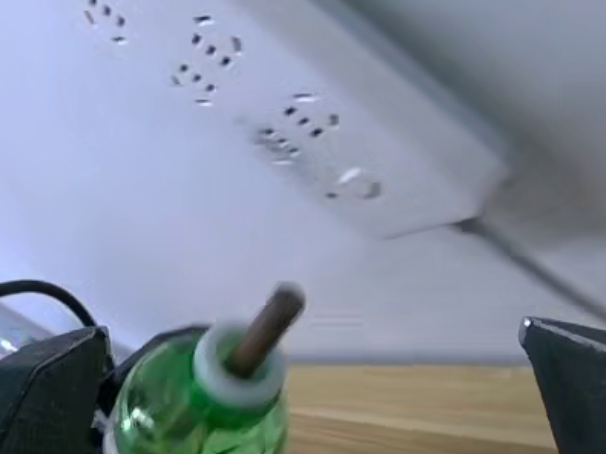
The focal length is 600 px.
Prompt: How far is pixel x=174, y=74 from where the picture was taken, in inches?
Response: It's roughly 9.8 in from the lens.

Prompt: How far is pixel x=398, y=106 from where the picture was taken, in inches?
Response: It's roughly 8.4 in from the lens.

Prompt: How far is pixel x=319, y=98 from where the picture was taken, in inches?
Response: It's roughly 8.6 in from the lens.

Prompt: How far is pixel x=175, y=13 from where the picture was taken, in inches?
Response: It's roughly 8.7 in from the lens.

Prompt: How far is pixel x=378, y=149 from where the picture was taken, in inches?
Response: It's roughly 8.9 in from the lens.

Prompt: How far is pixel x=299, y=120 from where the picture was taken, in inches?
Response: It's roughly 9.1 in from the lens.

